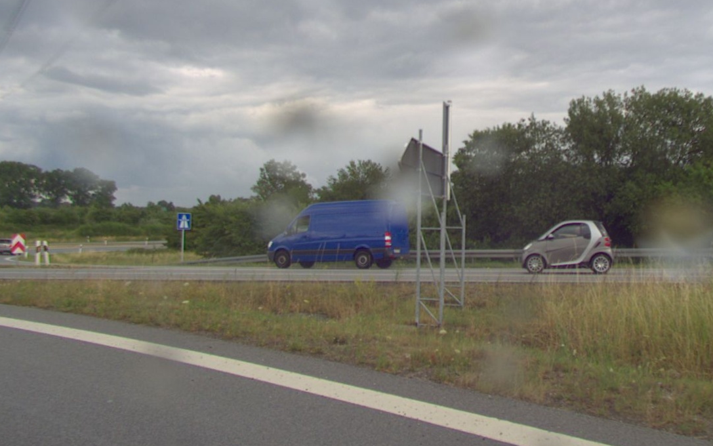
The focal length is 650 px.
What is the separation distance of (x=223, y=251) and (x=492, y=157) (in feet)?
108

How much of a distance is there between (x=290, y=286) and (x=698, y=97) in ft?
98.7

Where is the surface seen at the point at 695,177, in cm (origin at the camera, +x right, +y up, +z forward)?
(1716, 221, 3103)

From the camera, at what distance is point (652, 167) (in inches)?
1337

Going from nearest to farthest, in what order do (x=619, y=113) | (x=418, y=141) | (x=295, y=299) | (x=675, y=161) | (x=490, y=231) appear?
(x=418, y=141)
(x=295, y=299)
(x=675, y=161)
(x=619, y=113)
(x=490, y=231)

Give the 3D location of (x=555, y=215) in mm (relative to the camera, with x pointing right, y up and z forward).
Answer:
(10840, 365, 34448)

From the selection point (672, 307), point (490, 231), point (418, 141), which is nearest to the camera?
point (672, 307)

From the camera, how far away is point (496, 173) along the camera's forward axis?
36.4m

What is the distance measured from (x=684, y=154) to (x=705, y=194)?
3.05 metres

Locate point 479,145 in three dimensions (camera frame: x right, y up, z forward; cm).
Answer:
(803, 485, 4169)

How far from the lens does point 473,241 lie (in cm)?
3894

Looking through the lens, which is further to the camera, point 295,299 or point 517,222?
point 517,222

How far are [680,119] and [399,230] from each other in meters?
19.8

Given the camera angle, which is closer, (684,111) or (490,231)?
(684,111)

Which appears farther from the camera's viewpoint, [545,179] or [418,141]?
[545,179]

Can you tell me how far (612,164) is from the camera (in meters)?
37.3

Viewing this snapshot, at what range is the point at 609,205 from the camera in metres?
34.2

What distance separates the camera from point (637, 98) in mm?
36584

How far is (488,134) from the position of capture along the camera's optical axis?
41667 millimetres

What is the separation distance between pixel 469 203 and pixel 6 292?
27900mm

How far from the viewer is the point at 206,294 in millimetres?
12375

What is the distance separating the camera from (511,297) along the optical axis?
37.7ft

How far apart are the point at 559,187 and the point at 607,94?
306 inches
